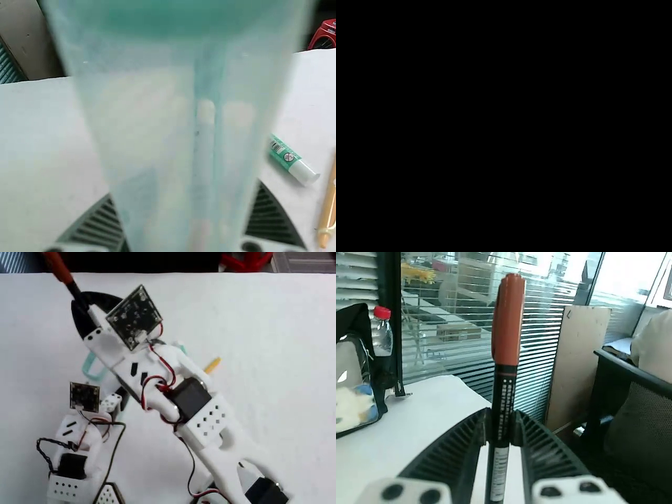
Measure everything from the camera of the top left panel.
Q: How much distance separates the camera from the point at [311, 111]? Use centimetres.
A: 29.7cm
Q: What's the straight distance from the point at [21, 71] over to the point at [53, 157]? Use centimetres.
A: 65.1cm
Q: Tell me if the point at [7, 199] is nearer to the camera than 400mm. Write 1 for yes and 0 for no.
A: 1
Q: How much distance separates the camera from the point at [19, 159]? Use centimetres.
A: 24.8cm
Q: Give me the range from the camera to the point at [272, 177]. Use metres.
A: 0.230m
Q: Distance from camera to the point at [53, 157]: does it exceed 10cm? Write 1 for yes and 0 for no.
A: 1
